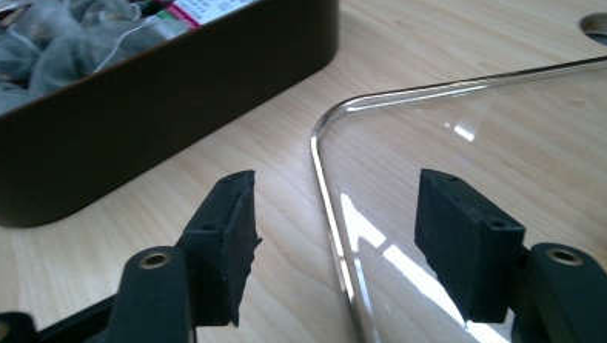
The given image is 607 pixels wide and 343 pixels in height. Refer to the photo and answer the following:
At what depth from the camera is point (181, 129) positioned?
0.614 ft

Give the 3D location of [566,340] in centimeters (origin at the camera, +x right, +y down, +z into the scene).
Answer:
(3.7, 2.4, 4.7)

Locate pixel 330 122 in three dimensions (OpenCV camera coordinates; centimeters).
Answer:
(1.6, -3.0, 20.4)

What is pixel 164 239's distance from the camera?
0.165 m

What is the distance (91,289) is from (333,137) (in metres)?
0.142

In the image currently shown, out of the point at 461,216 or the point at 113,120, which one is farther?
the point at 113,120

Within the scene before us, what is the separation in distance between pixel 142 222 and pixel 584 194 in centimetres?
22.2

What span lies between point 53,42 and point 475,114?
0.769 feet

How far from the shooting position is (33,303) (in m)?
0.150

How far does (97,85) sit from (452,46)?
0.226 m

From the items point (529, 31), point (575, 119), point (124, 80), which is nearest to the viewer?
point (124, 80)

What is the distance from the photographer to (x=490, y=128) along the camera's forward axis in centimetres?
19.2

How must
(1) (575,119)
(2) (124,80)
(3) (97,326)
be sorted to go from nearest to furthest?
(3) (97,326) → (2) (124,80) → (1) (575,119)

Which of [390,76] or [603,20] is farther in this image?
[603,20]

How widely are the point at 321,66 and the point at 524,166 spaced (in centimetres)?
13.8

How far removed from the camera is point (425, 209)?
3.42 inches

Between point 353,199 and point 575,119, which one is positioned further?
point 575,119

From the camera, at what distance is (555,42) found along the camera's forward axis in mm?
236

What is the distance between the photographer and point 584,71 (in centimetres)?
21.6

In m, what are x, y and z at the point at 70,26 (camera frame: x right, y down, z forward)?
(-0.126, -0.078, 0.181)

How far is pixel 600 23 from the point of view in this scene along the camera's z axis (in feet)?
0.811

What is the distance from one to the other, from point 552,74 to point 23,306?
0.320 meters

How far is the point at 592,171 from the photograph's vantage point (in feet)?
0.559
